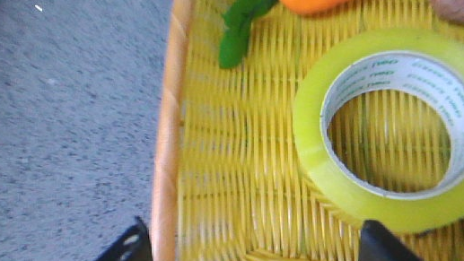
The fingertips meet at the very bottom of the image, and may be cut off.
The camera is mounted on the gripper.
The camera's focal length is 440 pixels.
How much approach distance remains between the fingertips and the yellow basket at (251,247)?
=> approximately 5 in
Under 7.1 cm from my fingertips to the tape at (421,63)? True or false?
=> false
